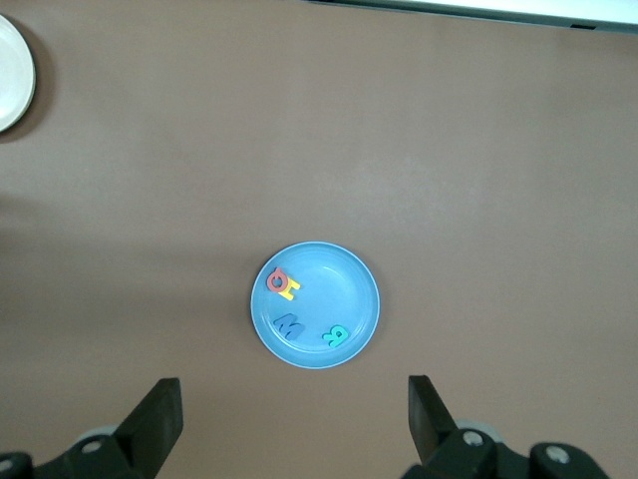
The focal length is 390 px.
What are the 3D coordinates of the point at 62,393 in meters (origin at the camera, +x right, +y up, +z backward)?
(-0.426, -0.251, -0.628)

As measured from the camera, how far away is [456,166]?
60.3cm

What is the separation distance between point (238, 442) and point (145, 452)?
1.909ft

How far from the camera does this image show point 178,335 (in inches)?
24.44

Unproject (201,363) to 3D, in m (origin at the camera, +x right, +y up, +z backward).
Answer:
(-0.193, -0.198, -0.623)

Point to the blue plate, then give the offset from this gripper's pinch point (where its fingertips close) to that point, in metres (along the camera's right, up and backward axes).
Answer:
(358,284), offset (0.069, -0.009, -0.443)

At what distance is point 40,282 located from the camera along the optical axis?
0.62 meters

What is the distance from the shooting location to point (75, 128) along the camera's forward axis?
605 millimetres

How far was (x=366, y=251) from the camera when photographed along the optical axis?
610 millimetres

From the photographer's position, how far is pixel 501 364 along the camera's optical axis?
61.8 cm

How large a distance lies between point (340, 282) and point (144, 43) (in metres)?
0.48

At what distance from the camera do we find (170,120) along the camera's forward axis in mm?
604

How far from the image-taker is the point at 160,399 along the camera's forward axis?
0.13 meters

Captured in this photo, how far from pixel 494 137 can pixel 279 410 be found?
555mm

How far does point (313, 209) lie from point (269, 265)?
0.11 meters
